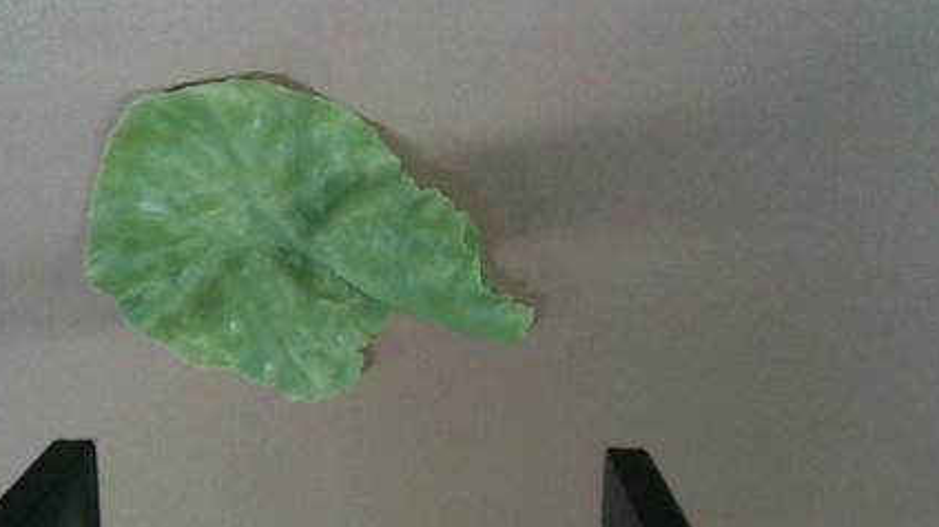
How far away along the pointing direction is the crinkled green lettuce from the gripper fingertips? ~119 millimetres.
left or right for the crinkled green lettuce Left.
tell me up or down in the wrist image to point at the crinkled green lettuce Up.
